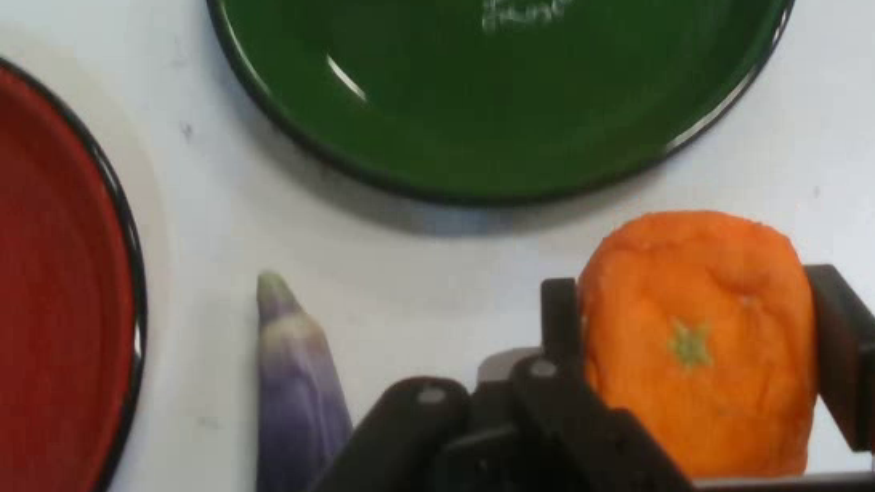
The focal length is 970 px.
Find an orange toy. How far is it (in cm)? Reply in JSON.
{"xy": [696, 300], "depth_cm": 16.7}
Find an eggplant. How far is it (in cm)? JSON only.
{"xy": [305, 415], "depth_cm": 30.6}
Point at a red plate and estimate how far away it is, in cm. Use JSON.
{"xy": [72, 284], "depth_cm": 34.6}
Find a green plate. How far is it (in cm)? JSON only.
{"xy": [524, 52], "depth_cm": 37.6}
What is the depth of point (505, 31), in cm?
37.9
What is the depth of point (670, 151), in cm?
33.2
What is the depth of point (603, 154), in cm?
34.2
